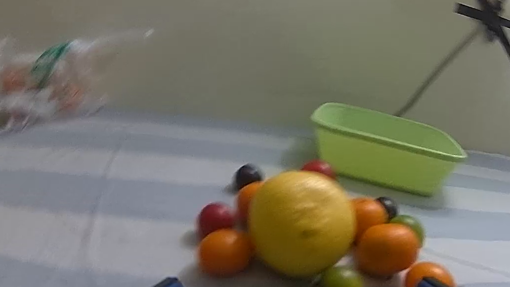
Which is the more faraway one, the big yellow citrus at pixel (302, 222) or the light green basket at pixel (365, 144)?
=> The light green basket.
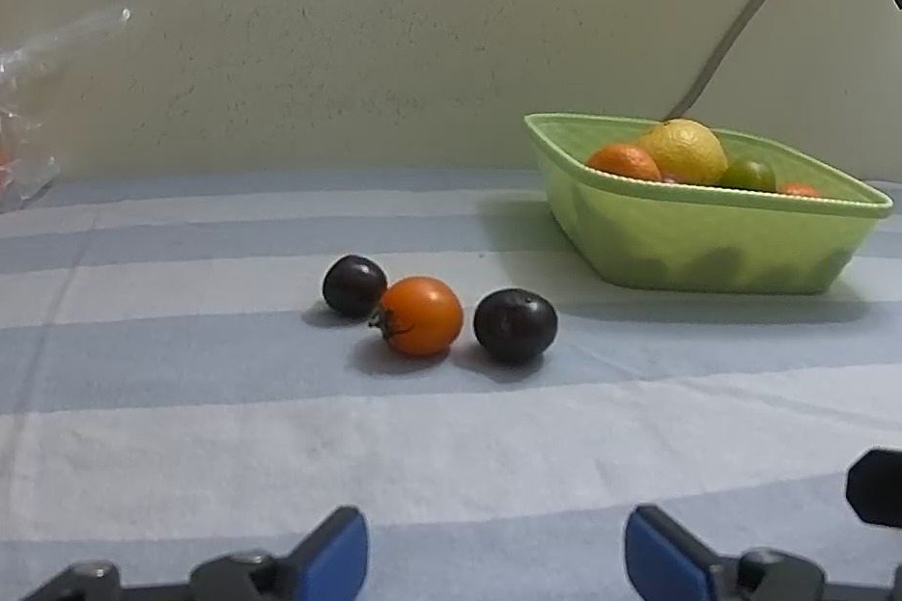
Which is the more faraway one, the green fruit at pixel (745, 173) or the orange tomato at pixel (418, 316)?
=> The green fruit.
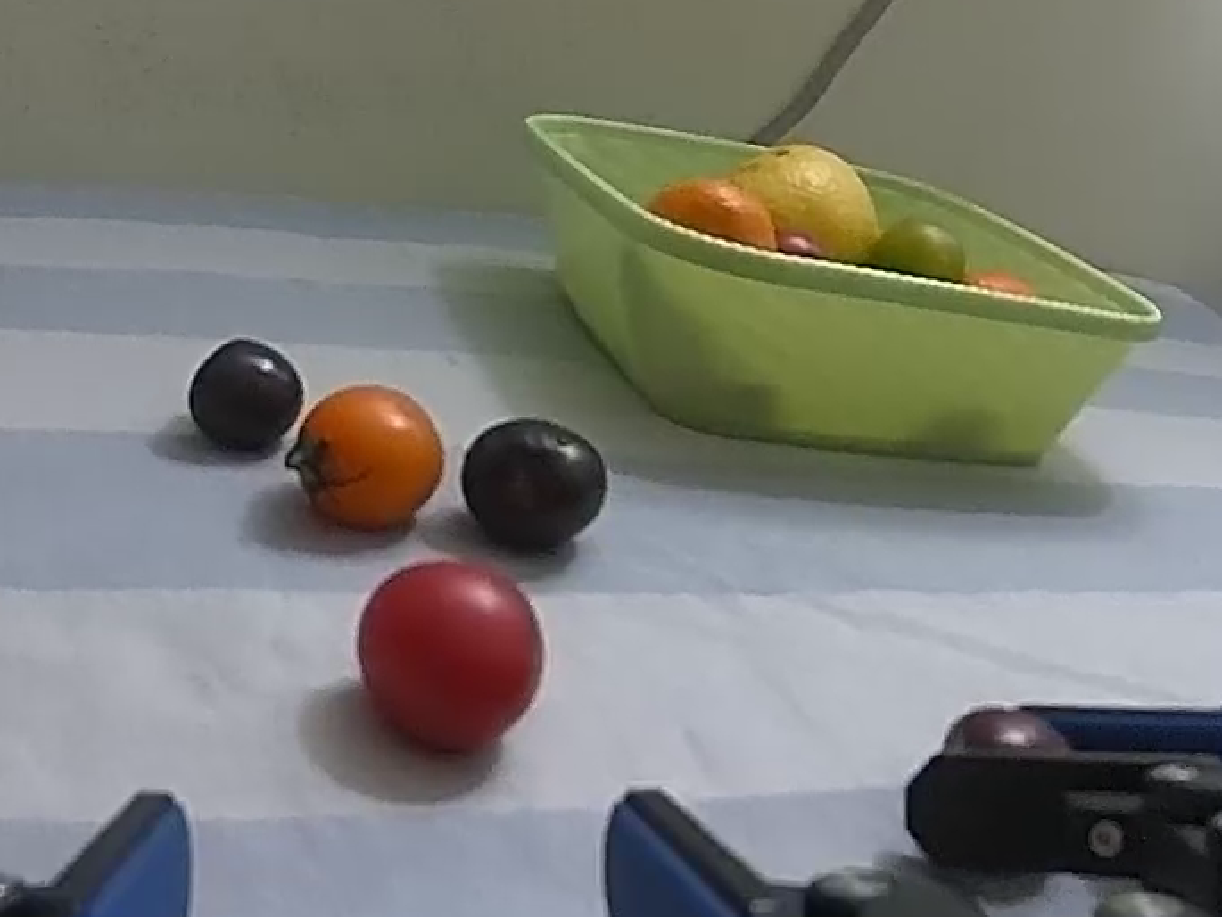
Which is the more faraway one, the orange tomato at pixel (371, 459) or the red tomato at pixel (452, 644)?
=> The orange tomato.
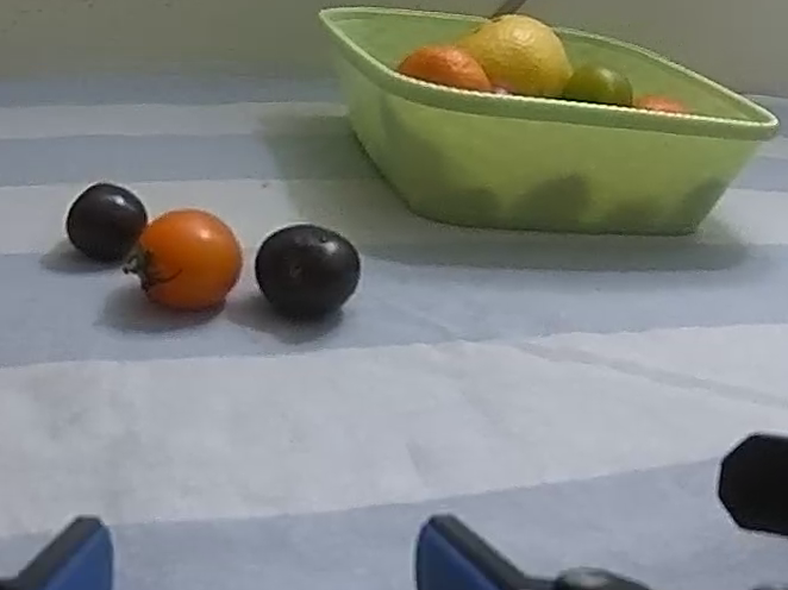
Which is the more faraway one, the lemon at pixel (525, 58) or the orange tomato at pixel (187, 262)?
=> The lemon.
